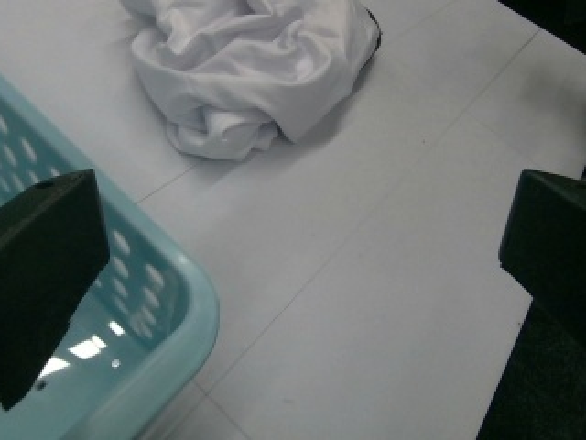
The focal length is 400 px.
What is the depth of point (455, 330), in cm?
21.9
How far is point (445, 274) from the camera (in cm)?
23.9
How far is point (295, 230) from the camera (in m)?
0.225
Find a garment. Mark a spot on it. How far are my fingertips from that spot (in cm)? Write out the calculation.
Where the fingertips would meet: pixel (296, 202), depth ~ 10.8 cm
Garment: pixel (257, 63), depth ~ 21.9 cm
Forward = object depth - fingertip depth = 21.9 - 10.8 = 11.1 cm
Right of the fingertips ~ -1.6 cm
Down from the fingertips ~ -8.2 cm
Distance = sqrt(forward**2 + right**2 + down**2) = sqrt(11.1**2 + (-1.6)**2 + (-8.2)**2) = 13.9 cm
